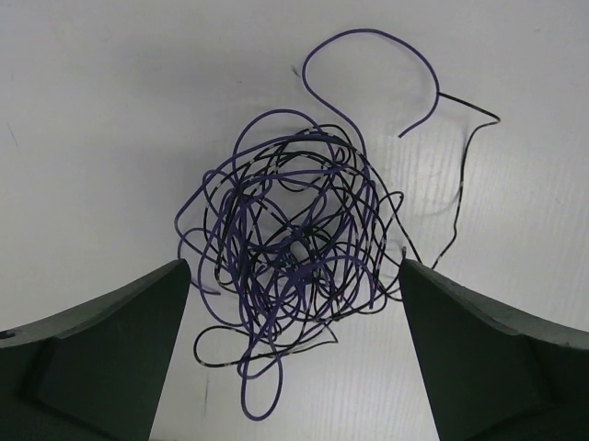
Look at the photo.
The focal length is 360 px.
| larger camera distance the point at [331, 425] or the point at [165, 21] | The point at [331, 425]. |
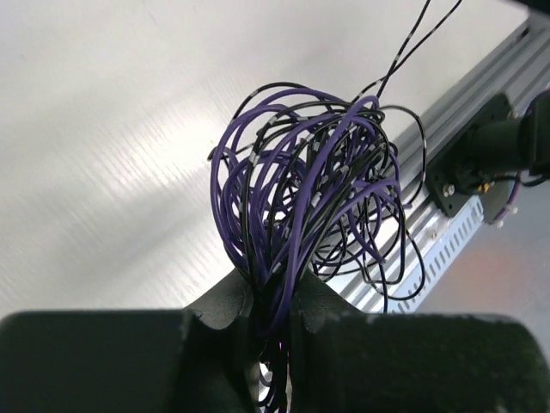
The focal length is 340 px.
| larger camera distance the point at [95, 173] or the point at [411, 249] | The point at [411, 249]. |
